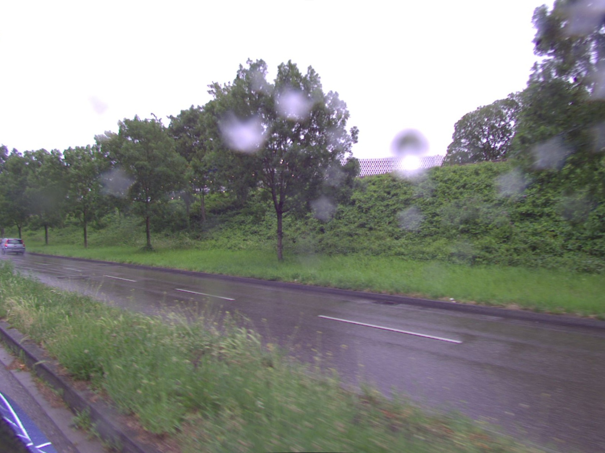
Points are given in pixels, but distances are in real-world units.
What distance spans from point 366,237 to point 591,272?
456 inches

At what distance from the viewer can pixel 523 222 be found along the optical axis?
56.1 feet

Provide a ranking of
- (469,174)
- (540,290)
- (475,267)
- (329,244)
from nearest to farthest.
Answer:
(540,290)
(475,267)
(329,244)
(469,174)

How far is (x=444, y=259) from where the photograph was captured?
50.8 ft

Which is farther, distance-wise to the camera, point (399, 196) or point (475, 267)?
point (399, 196)

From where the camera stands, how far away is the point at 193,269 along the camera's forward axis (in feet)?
58.4

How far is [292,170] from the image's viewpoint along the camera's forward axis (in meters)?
19.0

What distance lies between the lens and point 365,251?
18.7 m

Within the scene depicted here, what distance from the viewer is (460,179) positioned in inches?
909

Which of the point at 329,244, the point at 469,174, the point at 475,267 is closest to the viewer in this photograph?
the point at 475,267

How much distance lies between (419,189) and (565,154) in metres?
15.7

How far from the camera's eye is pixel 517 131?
1091 cm

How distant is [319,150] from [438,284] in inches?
307

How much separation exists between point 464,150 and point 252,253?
32006mm

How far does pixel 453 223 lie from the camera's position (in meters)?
19.5

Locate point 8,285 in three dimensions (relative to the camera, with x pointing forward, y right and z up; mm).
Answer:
(8194, -6244, -1220)

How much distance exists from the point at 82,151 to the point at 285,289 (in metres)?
36.2

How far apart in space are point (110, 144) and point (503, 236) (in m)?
26.0

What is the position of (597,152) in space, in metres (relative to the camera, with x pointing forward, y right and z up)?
(9.67, 7.73, 1.88)

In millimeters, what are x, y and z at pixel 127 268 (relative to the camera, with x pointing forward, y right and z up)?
(21466, -9798, -2330)

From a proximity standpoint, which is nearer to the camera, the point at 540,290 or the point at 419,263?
the point at 540,290

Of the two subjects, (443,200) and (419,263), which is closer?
(419,263)

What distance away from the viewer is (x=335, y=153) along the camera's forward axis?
17690mm
